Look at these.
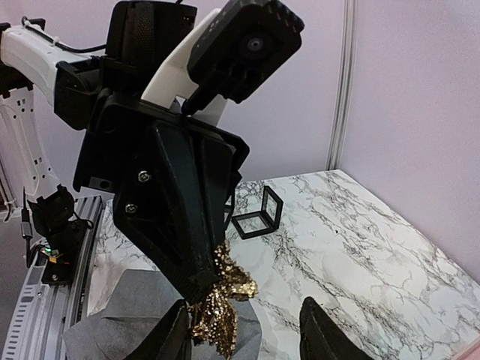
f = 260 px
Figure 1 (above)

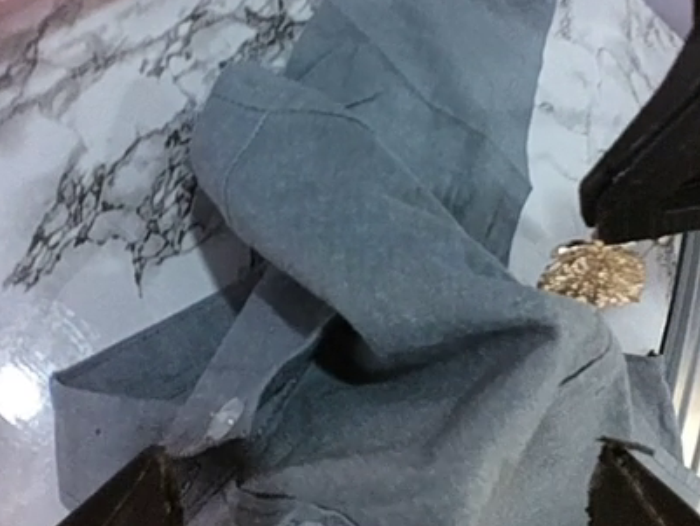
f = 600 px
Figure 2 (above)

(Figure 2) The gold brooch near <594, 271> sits 0.08 m from the gripper's fingertips.
